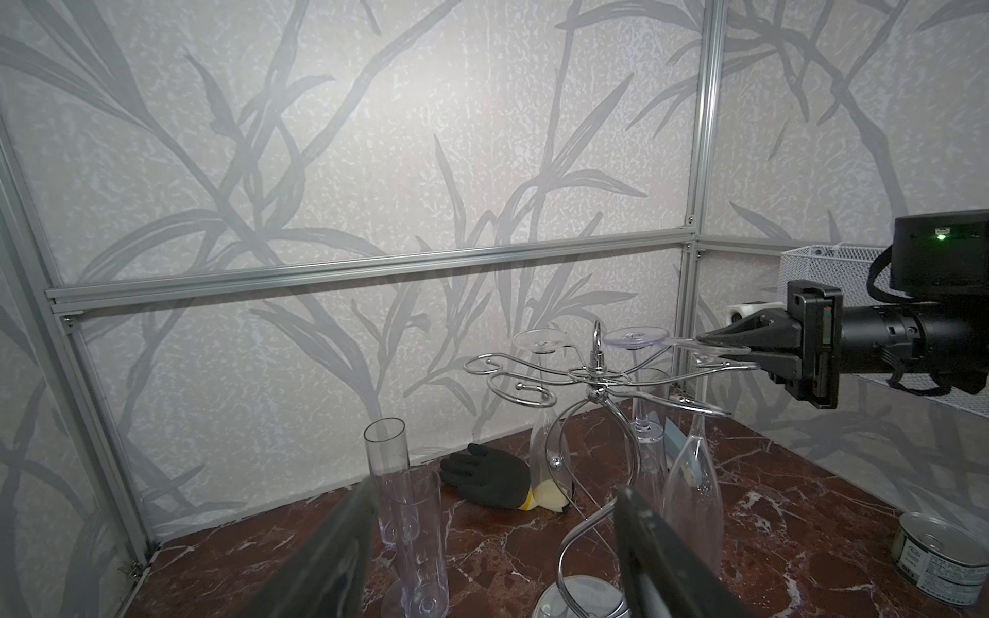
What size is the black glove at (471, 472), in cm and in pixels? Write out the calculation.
Actual size ~ 17.6 cm
Opposite edges: (440, 465), (529, 486)
Size in pixels = sqrt((529 - 440)**2 + (486 - 465)**2) = 91 px
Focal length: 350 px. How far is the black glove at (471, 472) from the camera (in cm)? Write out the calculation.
Distance = focal length * actual size / size in pixels = 350 * 17.6 / 91 = 67.7 cm
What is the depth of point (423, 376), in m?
0.72
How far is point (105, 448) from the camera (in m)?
0.52
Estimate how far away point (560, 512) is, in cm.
57.5
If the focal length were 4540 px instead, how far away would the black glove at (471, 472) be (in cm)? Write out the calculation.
Distance = focal length * actual size / size in pixels = 4540 * 17.6 / 91 = 878.1 cm
